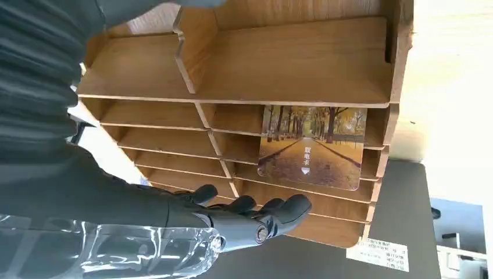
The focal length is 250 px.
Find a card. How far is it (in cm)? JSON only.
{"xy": [314, 139], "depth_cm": 13.3}
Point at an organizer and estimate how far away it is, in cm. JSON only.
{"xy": [189, 67], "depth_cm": 13.2}
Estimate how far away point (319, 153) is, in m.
0.132
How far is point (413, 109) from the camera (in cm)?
26.6
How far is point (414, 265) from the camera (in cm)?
28.1
